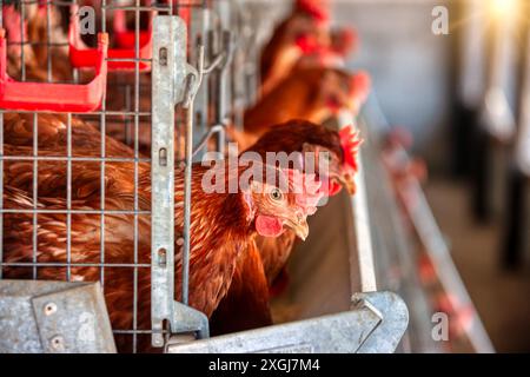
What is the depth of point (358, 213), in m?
2.144
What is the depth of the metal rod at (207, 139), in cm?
194.3
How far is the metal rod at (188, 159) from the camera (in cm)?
159.6
